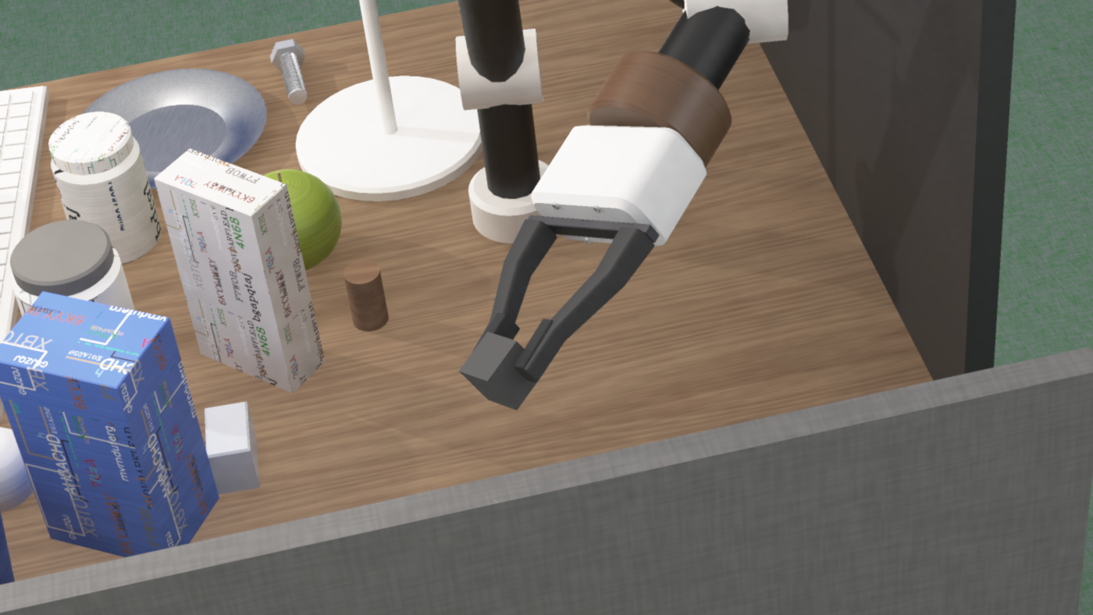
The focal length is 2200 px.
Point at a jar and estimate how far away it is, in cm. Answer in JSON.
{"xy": [105, 181], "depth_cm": 161.8}
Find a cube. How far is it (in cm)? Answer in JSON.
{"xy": [497, 371], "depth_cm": 117.2}
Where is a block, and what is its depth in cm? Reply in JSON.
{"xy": [232, 447], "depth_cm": 146.2}
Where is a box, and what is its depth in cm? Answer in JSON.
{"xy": [241, 268], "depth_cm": 149.0}
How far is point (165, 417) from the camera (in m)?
1.390
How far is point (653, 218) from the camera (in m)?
1.194
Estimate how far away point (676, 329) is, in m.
1.566
